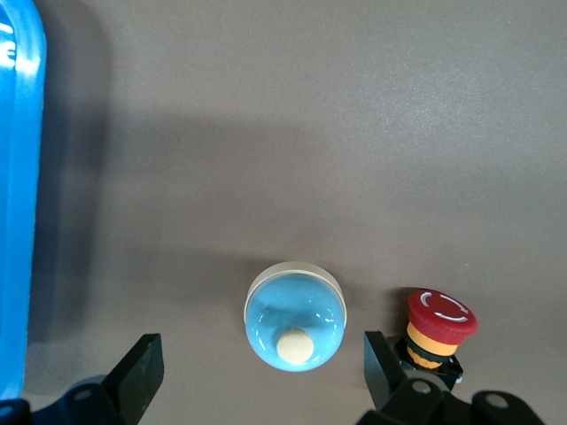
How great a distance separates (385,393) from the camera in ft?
0.379

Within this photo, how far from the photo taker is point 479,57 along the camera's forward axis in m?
0.183

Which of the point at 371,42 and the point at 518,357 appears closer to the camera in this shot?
the point at 371,42

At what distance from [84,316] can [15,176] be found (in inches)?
4.08

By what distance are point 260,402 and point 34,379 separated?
162 millimetres

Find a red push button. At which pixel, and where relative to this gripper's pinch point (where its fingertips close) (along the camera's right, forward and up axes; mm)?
[438, 322], offset (94, 22, 0)

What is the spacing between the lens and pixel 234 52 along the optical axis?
0.185 m

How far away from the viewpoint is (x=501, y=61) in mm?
183

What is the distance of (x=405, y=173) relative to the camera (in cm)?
19.9

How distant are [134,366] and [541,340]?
248 mm

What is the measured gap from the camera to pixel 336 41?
183mm

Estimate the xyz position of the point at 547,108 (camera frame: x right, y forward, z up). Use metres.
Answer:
(0.146, 0.188, 0.059)

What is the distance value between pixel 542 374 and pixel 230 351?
0.699 feet

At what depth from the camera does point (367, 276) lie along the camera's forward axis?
0.710 feet

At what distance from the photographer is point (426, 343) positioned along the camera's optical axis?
7.65 inches

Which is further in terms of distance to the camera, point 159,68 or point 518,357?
point 518,357

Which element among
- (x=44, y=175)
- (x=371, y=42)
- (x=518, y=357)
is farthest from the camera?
(x=518, y=357)

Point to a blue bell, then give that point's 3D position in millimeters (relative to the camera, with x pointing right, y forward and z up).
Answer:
[296, 326], at (6, 187, -61)

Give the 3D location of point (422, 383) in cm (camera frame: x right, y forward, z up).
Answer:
(4.2, 10.4, -5.2)
